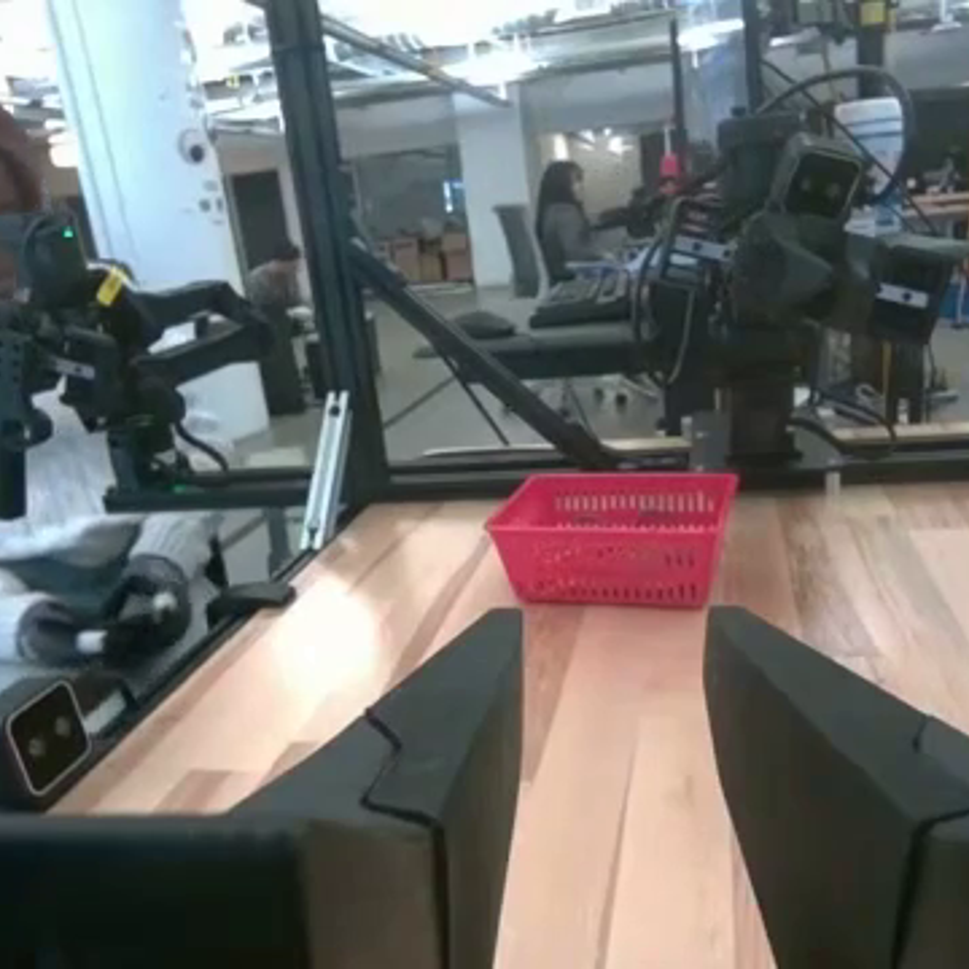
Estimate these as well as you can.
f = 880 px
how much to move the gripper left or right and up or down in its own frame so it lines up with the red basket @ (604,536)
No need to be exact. Go 3 cm to the right and 16 cm down.
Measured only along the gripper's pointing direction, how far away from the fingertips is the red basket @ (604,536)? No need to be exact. That'd be 40 cm.
